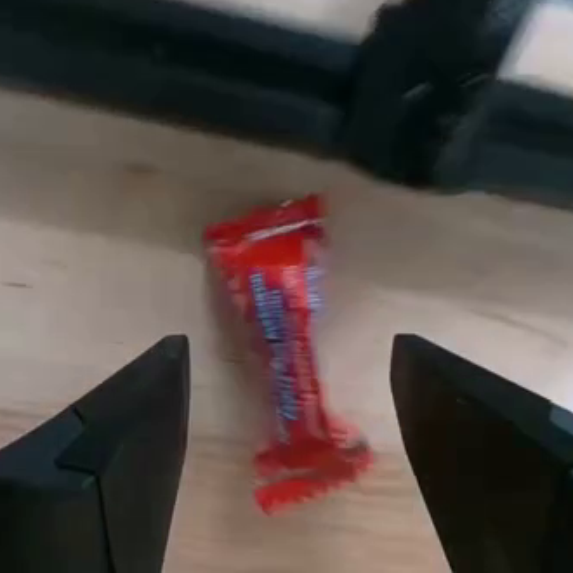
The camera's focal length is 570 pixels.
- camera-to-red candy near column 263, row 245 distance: 11.7 cm
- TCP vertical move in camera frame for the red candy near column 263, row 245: up
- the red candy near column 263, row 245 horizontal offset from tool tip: left 0.7 cm
